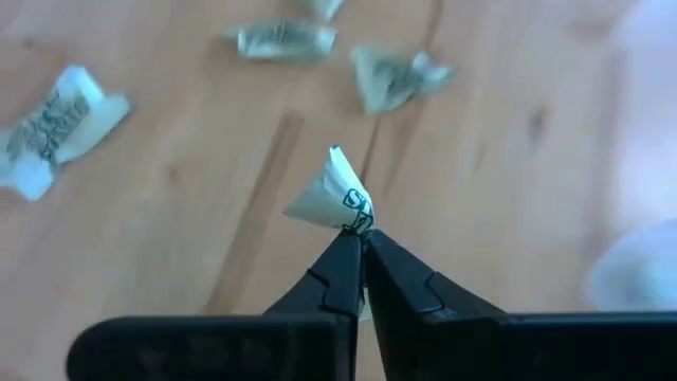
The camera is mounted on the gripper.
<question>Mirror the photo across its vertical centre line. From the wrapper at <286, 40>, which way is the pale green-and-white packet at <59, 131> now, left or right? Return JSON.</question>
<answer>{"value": "right"}</answer>
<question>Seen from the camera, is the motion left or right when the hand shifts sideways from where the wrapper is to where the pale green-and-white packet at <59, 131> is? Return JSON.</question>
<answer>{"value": "left"}</answer>
